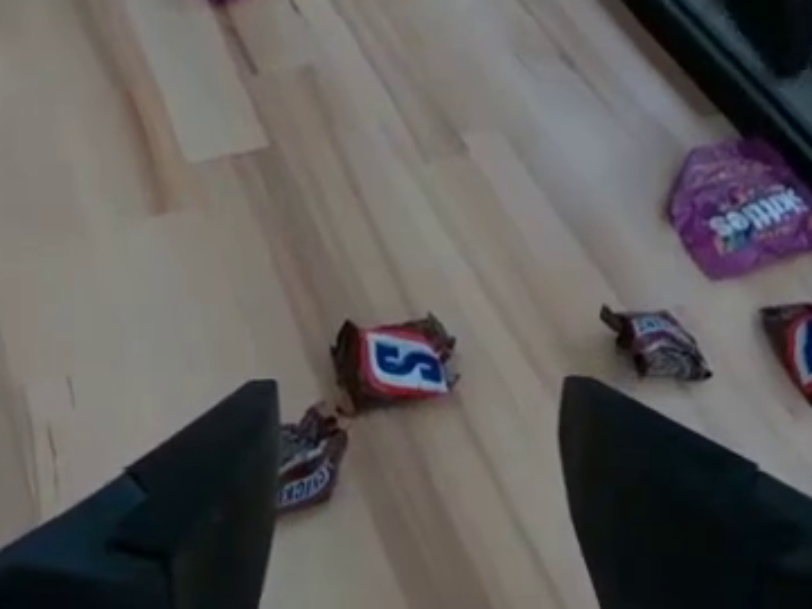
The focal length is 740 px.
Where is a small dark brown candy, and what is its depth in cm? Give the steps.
Pixel: (655, 341)
Edge pixels: (653, 375), (658, 312)
Apparent size = sqrt((658 - 653)^2 + (375 - 312)^2) = 63 px
Real size: about 2.6 cm
Distance = focal length * real size / apparent size = 740 * 2.6 / 63 = 30.5 cm
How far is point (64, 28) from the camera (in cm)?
39.1
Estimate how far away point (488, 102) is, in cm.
39.3
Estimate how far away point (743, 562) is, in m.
0.062
